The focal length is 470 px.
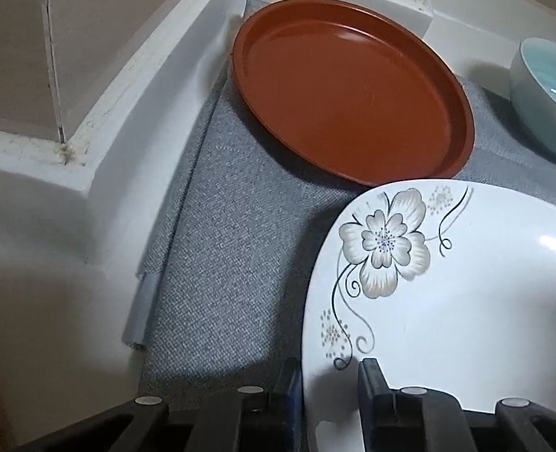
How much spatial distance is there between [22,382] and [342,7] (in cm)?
28.2

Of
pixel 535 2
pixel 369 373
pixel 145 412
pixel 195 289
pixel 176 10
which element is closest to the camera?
pixel 145 412

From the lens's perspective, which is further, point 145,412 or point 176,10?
point 176,10

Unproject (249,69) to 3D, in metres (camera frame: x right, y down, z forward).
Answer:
(-0.018, -0.088, 0.255)

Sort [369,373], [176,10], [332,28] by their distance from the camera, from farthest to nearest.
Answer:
[332,28] → [176,10] → [369,373]

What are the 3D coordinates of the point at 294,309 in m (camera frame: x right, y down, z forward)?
(0.006, 0.034, 0.190)

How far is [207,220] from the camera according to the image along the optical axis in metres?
0.204

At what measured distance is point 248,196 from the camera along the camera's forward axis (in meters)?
0.217

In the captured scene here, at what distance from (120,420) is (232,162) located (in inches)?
6.15

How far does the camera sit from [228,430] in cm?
8.3

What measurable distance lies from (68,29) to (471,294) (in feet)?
0.667

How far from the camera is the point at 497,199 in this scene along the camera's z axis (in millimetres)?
218

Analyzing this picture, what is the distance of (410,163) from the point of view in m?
0.253

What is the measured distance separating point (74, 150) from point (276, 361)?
11.0 centimetres

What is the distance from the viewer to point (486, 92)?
33.4 centimetres

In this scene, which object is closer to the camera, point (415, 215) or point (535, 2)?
point (415, 215)

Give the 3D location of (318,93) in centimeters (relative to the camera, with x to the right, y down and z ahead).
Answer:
(2.2, -7.7, 26.4)

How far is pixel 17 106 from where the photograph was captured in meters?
0.144

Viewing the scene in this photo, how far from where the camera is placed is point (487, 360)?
0.193m

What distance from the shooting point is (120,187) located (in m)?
0.199

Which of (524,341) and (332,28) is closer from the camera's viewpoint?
(524,341)

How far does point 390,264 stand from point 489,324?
6.0 cm

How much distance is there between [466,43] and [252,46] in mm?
249
